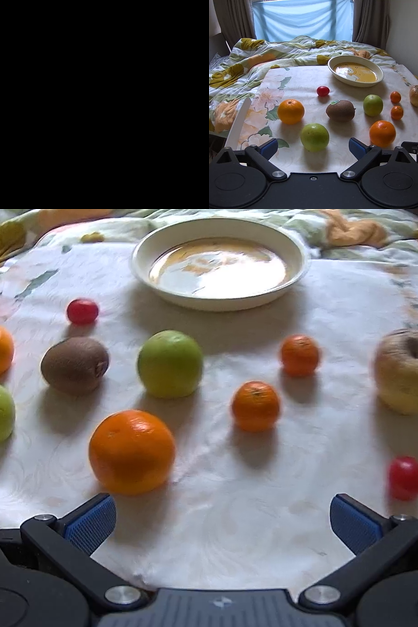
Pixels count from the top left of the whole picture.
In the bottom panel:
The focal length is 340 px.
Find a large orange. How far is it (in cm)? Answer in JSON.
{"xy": [131, 452], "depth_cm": 19.4}
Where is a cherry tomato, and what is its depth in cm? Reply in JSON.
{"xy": [406, 478], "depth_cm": 20.7}
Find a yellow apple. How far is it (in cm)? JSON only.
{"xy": [411, 371], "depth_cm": 21.9}
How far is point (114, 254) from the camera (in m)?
0.400
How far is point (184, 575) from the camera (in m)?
0.190
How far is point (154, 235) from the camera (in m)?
0.365
